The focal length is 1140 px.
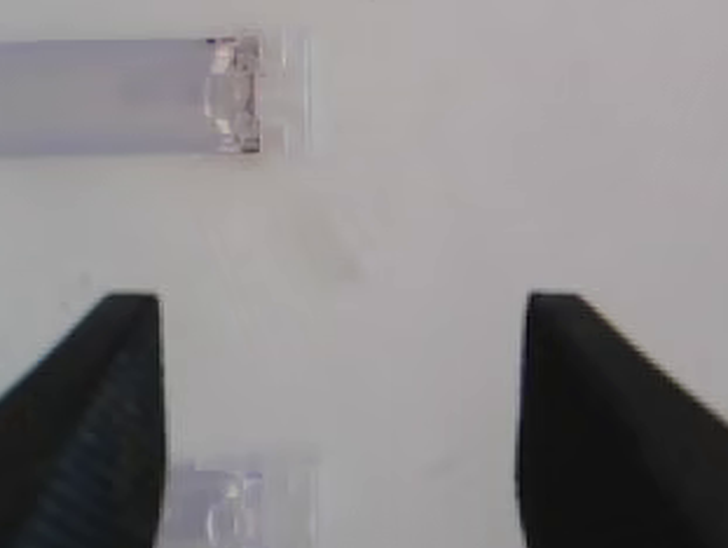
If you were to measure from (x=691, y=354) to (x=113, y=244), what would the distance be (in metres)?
0.173

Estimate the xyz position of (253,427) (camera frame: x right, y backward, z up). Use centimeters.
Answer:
(-3.3, -34.5, -4.5)

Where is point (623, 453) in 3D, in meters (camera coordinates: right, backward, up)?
(0.020, -0.089, -0.013)

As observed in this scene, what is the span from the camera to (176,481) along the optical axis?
347 mm

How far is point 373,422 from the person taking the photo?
34.5 cm

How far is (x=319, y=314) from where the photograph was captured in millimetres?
341

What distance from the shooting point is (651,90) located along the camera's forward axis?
332 millimetres

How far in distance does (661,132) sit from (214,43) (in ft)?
0.439

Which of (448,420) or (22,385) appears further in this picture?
(448,420)

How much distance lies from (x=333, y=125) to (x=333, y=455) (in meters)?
0.097

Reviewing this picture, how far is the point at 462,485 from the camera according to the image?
1.141 ft

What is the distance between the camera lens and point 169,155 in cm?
33.4

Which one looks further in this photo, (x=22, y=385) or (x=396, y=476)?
(x=396, y=476)

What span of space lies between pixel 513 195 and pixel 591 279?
3.4cm

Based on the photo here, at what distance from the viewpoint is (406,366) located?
34.3 centimetres

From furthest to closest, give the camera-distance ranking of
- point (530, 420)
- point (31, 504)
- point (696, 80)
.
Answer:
point (696, 80) → point (530, 420) → point (31, 504)

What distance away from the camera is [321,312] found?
34.1cm

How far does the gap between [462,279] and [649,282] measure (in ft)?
0.180

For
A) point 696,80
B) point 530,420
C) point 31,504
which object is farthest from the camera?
point 696,80

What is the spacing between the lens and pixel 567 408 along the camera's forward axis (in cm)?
10.3

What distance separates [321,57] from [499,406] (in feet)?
0.379

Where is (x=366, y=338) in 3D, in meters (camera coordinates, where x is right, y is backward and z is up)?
(0.001, -0.342, -0.019)

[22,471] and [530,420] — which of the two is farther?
[530,420]
